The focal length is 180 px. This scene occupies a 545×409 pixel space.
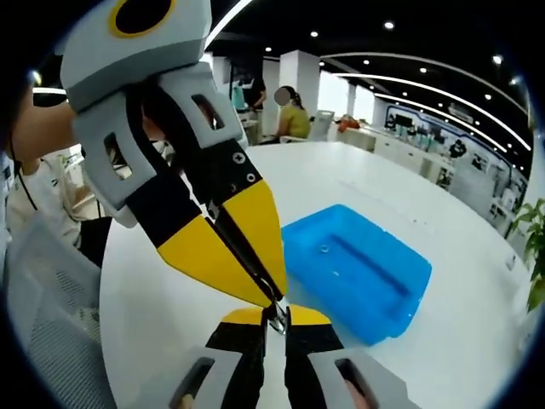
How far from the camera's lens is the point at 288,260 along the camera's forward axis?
0.687 ft

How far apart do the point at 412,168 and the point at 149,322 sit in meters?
2.705

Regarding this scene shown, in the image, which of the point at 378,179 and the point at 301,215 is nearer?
the point at 301,215

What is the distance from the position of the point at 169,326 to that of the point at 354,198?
417 mm

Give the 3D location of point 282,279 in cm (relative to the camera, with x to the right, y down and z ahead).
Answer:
(0.3, 2.5, 7.0)

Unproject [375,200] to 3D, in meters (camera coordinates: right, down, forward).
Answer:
(0.245, -0.041, 0.393)

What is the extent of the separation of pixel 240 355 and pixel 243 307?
0.131m

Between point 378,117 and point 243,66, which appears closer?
point 243,66

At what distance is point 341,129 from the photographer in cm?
249.4

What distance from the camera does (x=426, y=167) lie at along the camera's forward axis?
1884 millimetres

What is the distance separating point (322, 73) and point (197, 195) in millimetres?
5122

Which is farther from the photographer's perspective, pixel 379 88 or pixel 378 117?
pixel 378 117

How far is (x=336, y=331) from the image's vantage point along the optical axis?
15.1cm

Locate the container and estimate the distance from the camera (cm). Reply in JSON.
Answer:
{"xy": [358, 272], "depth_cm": 21.6}

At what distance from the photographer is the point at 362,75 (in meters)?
3.260

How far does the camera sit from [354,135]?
8.128 feet

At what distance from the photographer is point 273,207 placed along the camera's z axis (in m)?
0.068

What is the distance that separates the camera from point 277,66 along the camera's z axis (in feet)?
10.371
